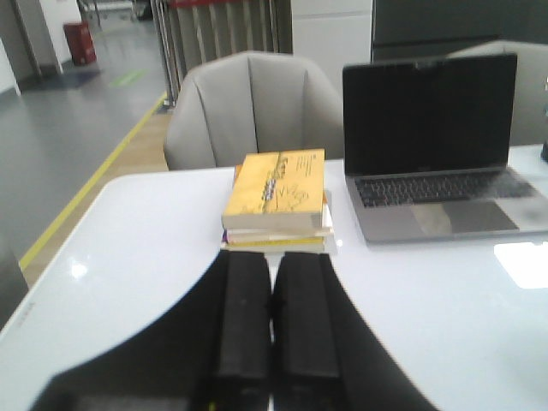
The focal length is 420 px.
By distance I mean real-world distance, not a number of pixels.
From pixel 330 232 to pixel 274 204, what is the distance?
0.092 m

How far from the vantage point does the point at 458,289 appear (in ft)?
1.728

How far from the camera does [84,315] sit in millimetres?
537

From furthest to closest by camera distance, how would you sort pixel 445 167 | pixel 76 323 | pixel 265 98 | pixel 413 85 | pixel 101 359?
pixel 265 98 > pixel 445 167 > pixel 413 85 > pixel 76 323 > pixel 101 359

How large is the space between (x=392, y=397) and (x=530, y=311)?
0.515 metres

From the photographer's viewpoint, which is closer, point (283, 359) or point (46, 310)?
point (283, 359)

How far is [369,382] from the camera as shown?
0.070m

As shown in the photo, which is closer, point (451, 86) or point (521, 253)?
point (521, 253)

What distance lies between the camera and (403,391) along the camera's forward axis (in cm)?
6.9

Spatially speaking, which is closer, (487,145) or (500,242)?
(500,242)

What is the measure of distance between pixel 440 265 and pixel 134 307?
1.338 ft

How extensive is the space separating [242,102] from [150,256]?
58.6 cm

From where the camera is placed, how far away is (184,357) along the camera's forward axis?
7.2 centimetres

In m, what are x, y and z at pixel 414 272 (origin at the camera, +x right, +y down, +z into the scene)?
(0.186, 0.114, 0.559)

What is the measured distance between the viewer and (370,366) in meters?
0.074

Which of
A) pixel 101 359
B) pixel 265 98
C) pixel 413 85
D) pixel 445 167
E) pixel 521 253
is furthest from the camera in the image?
pixel 265 98

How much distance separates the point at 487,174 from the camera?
0.759 m

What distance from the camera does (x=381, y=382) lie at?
7.1 cm

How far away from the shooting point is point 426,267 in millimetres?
566

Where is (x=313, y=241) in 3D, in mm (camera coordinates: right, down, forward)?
(57, 79, 609)

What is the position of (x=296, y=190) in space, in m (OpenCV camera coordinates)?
(0.034, 0.006, 0.641)

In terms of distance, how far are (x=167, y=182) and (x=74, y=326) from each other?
370 mm

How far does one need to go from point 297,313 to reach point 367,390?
22 millimetres
